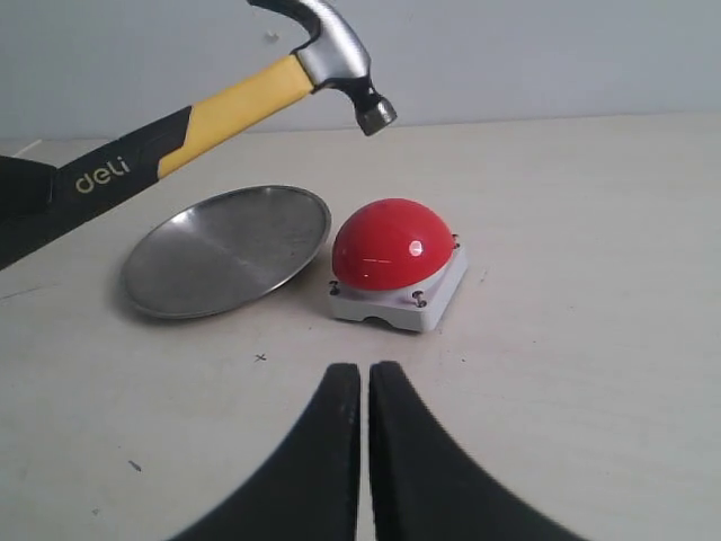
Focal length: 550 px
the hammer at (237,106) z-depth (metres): 0.30
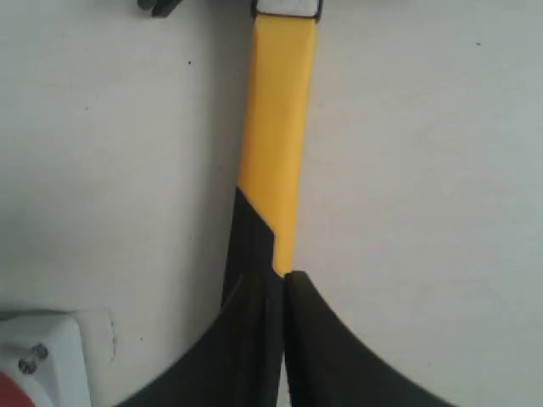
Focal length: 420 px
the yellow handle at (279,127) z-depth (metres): 0.16
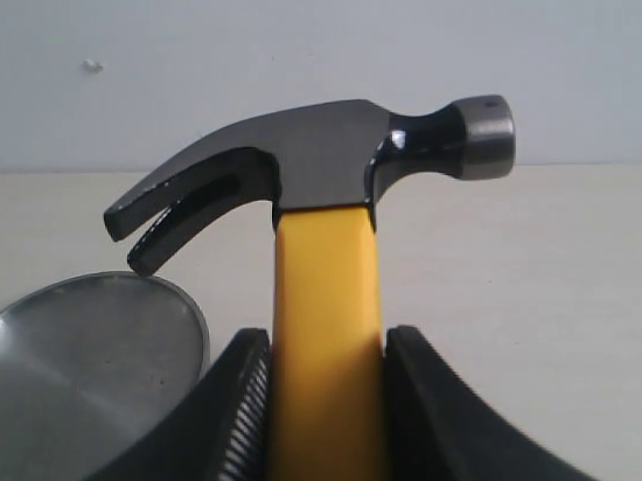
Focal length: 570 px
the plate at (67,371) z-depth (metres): 0.45
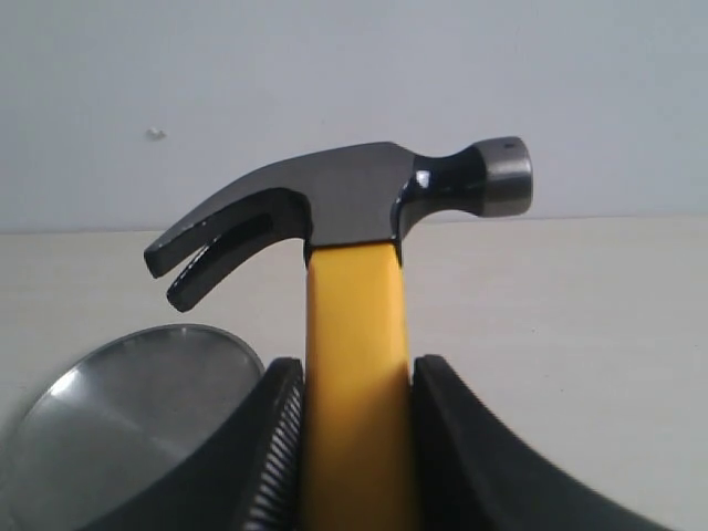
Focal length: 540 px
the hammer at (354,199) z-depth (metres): 0.12
